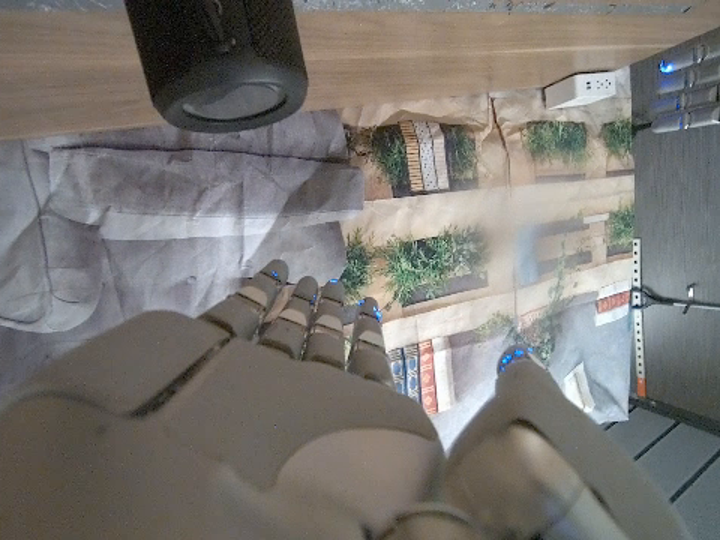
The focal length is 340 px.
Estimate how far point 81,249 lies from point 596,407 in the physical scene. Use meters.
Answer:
1.145
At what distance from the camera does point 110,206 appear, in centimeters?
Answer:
44.8
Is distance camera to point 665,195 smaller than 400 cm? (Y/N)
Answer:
Y
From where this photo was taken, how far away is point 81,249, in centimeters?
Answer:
43.9
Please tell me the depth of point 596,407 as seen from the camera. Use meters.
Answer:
0.885
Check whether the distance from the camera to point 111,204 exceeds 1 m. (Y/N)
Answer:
N
